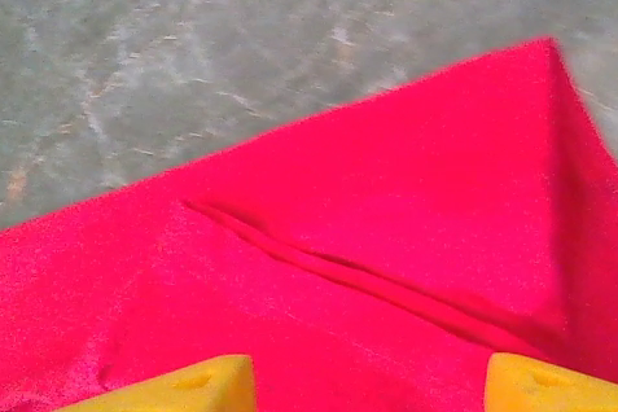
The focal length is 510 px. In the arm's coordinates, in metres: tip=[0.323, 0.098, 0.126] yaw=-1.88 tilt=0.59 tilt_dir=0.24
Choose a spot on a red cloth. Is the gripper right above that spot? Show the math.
Red cloth: at (428, 227)
Going straight down, the gripper lands at: (460, 292)
Error right in the picture ≈ -0.012 m
Error up in the picture ≈ 0.025 m
Picture right, in the arm's axes = (cos(yaw), sin(yaw)) = (cos(-1.88), sin(-1.88)) = (-0.304, -0.953)
Picture up, in the arm's axes = (-sin(yaw), cos(yaw)) = (0.953, -0.304)
Move = error right × picture right + error up × picture up = -0.012 × (-0.304, -0.953) + 0.025 × (0.953, -0.304) = (0.027, 0.004) m
Goal = tip + move = (0.323, 0.098) + (0.027, 0.004) = (0.350, 0.102) m
Distance to move = √(0.027² + 0.004²) = 0.027 m
Lined up (within 0.02 m)? 0.027 ≥ 0.02, so no
